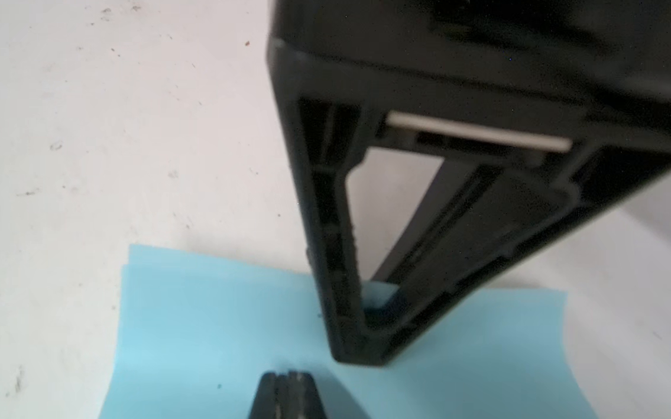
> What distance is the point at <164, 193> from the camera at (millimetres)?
about 130 millimetres
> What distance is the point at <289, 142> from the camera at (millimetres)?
about 62 millimetres
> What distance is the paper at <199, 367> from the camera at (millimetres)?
about 104 millimetres
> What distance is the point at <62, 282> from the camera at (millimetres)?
about 108 millimetres
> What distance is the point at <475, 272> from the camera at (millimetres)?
about 95 millimetres
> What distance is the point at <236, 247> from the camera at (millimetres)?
about 125 millimetres
